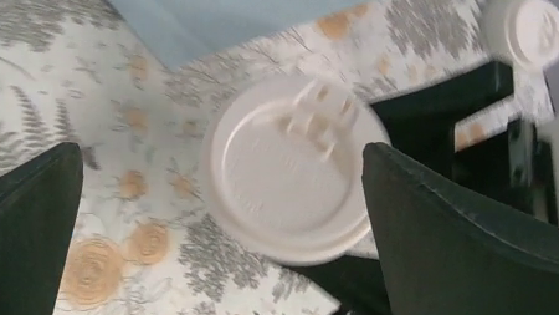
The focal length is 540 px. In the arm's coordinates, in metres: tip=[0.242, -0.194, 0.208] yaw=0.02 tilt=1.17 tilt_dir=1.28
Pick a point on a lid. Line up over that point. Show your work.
Lid: at (290, 135)
Spot straight below the gripper: (25, 164)
Offset right in the picture ≈ 0.084 m
Offset up in the picture ≈ 0.012 m
Picture right, in the arm's axes = (cos(yaw), sin(yaw)) = (cos(0.02), sin(0.02)) = (1.000, 0.020)
Picture up, in the arm's axes = (-sin(yaw), cos(yaw)) = (-0.020, 1.000)
Move = offset right × picture right + offset up × picture up = 0.084 × (1.000, 0.020) + 0.012 × (-0.020, 1.000) = (0.084, 0.014) m
Target = tip + move = (0.242, -0.194) + (0.084, 0.014) = (0.326, -0.180) m
Distance to move = √(0.084² + 0.014²) = 0.085 m
Lined up already (within 0.02 m)? 0.085 ≥ 0.02, so no
